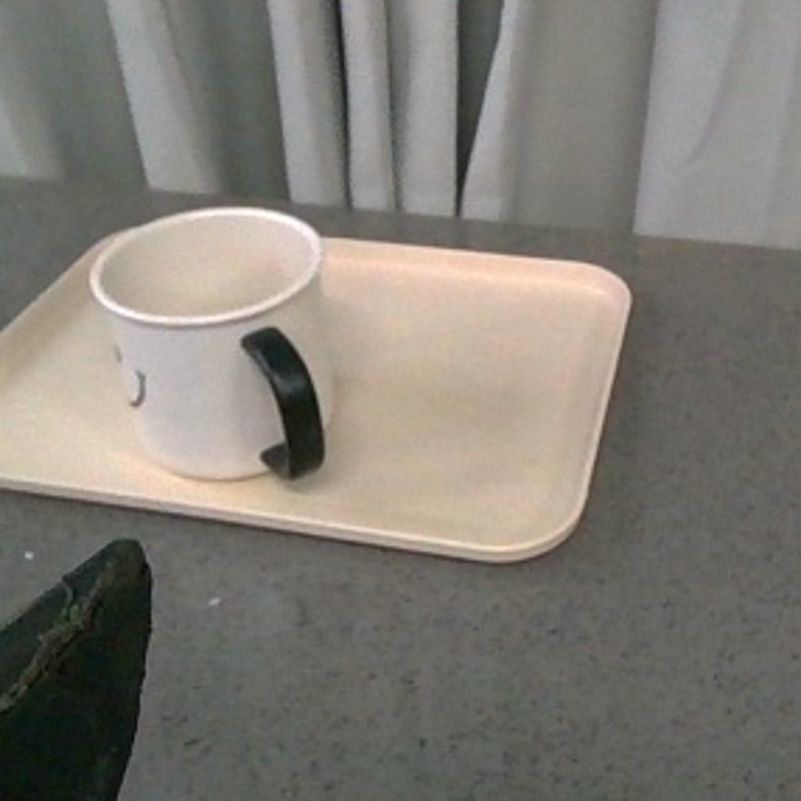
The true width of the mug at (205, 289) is 3 inches.
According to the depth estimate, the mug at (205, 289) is 20 inches from the camera.
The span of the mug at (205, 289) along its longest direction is 5 inches.
